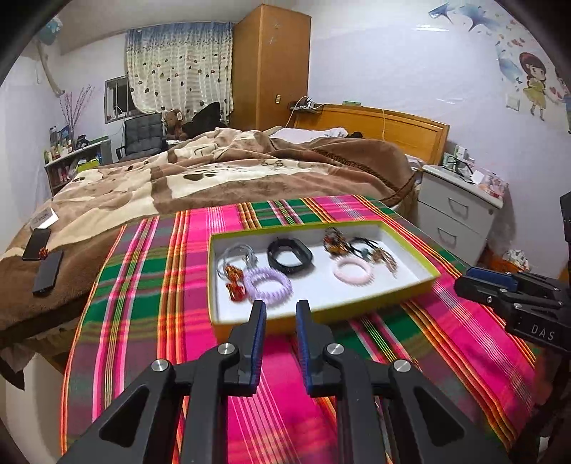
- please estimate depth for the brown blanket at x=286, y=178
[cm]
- Maybe 78.2 cm.
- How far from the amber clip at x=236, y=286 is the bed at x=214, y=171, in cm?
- Estimated: 72.6 cm.
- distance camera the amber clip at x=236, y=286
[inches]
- Looks like 9.3 in.
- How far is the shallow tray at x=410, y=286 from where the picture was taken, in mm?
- It's 219 mm away.
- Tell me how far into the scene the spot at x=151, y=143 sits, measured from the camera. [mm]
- 1815 mm, roughly.
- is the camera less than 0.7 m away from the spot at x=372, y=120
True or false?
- false
